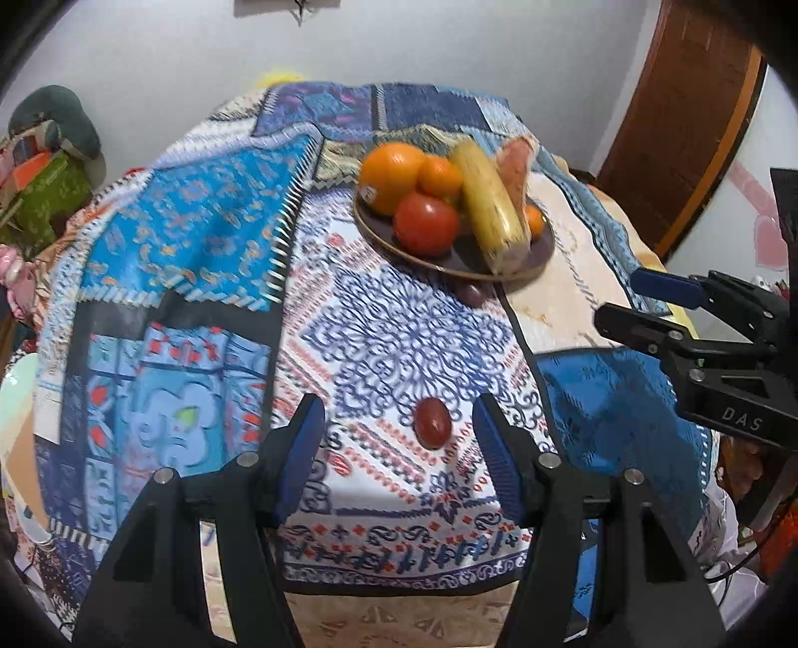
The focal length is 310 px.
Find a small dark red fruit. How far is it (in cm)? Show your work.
Position in the image: (432, 423)
Edges: (412, 423), (452, 423)
Size in the image = 452 - 412 = 40 px
True size ≈ 2.1 cm
Depth = focal length · true size / size in the image = 310 · 2.1 / 40 = 16.3 cm
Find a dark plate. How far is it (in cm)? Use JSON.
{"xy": [469, 262], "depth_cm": 24.0}
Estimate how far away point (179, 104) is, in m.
0.760
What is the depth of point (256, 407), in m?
0.141
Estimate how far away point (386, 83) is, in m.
0.529
